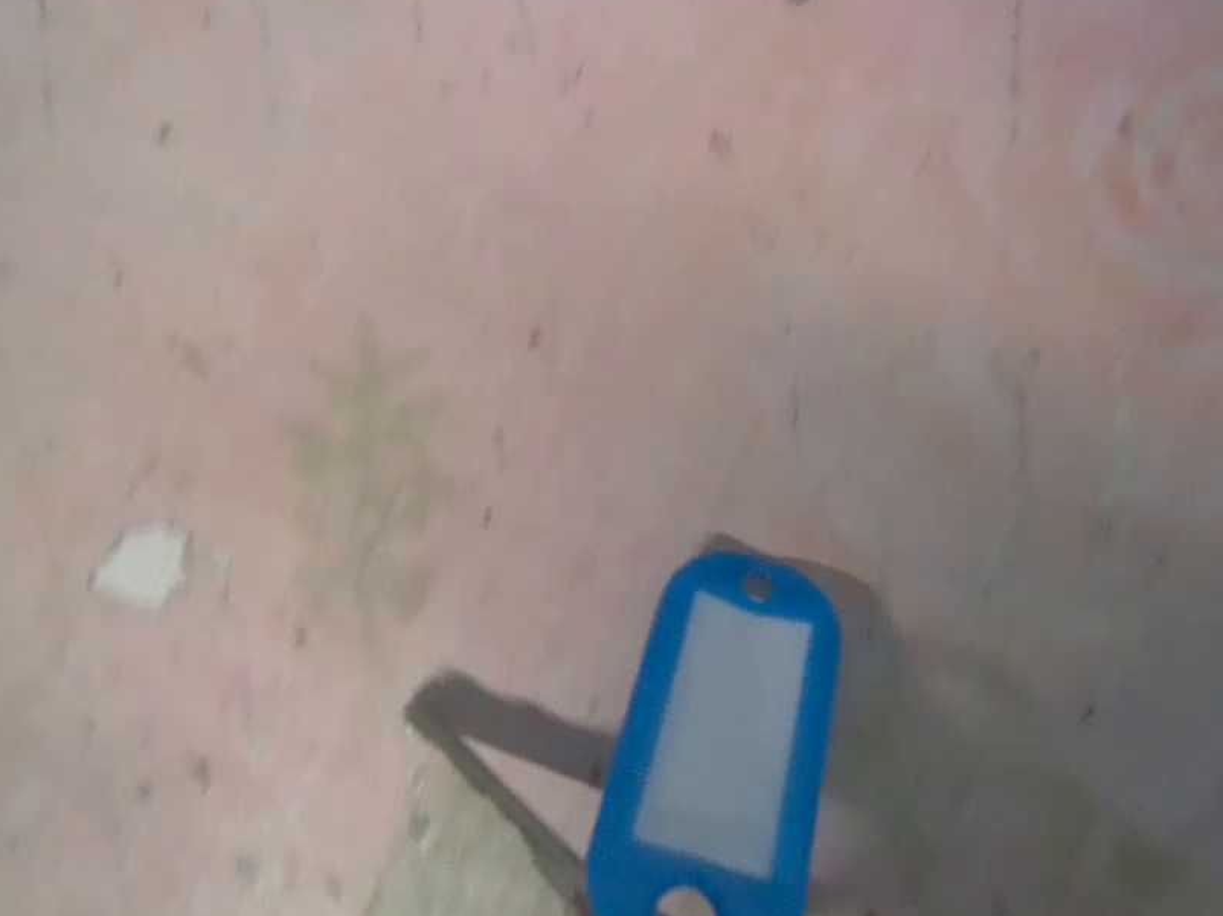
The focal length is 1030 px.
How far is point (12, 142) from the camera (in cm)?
13.2
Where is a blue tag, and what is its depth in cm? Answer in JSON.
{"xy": [725, 738], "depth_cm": 11.4}
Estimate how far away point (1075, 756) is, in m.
0.127
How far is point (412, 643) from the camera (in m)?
0.131
